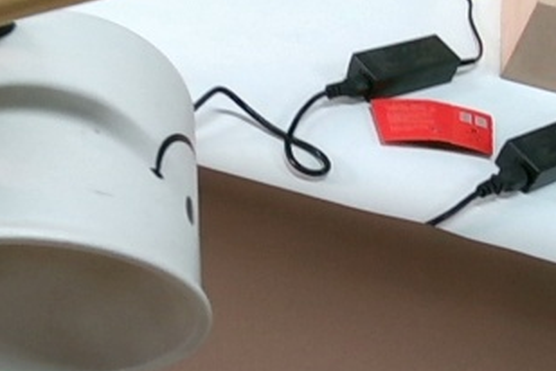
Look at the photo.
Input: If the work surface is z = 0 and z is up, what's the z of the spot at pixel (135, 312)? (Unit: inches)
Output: 9.0 inches.
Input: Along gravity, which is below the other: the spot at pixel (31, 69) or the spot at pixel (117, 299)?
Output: The spot at pixel (117, 299).
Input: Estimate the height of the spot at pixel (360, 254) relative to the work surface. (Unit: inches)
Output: 0.0 inches.
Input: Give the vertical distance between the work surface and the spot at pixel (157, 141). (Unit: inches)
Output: 10.9 inches.
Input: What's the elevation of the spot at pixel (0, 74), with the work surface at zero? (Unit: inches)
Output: 11.3 inches.
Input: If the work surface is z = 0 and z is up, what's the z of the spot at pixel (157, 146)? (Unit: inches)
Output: 10.9 inches.
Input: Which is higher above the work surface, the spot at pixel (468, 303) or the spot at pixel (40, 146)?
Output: The spot at pixel (40, 146).
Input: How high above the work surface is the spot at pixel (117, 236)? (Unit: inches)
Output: 11.0 inches.
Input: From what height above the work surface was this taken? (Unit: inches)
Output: 16.3 inches.
